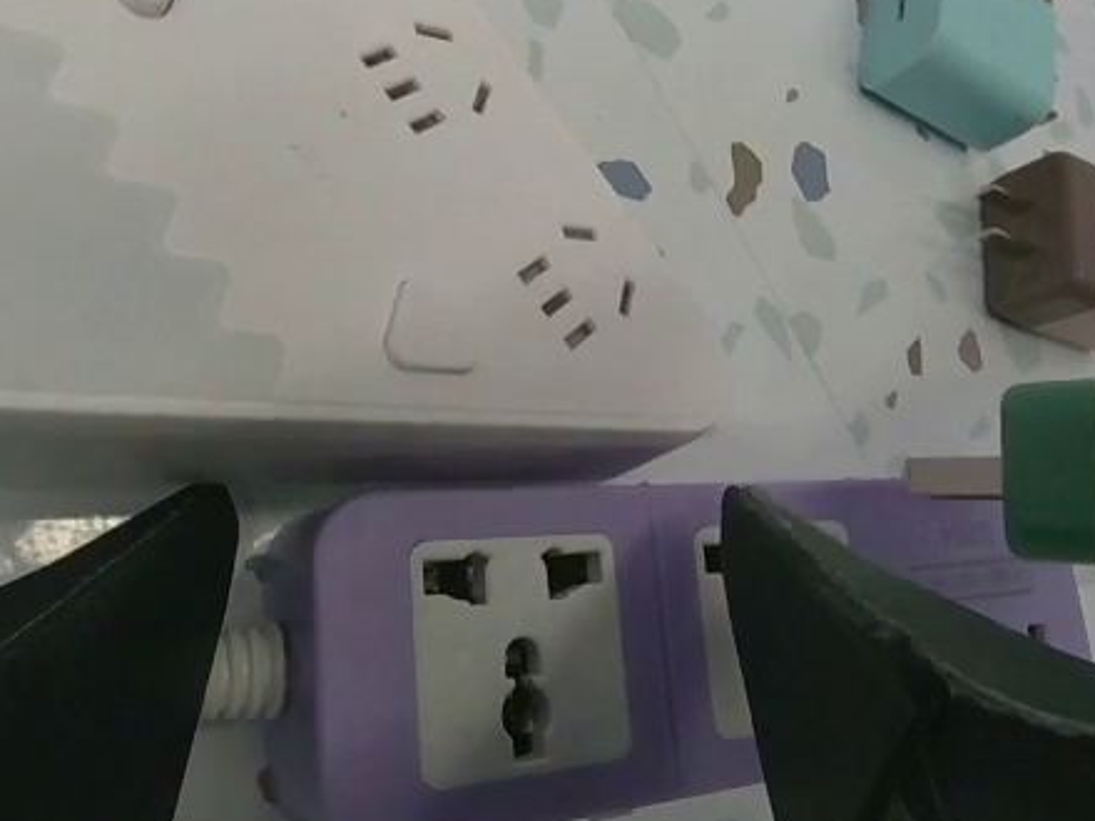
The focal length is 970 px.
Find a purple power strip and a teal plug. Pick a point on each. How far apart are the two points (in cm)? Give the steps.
Purple power strip: pixel (344, 740), depth ≈ 12.0 cm
Teal plug: pixel (956, 41), depth ≈ 23.5 cm
Gap in the image plane ≈ 17.8 cm
Depth gap = 23.5 - 12.0 = 11.5 cm
Total distance = √(gap in the image plane² + depth gap²) = √(17.8² + 11.5²) = 21.2 cm
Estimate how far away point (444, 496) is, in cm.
13.4
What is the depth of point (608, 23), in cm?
22.3
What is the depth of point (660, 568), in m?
0.146
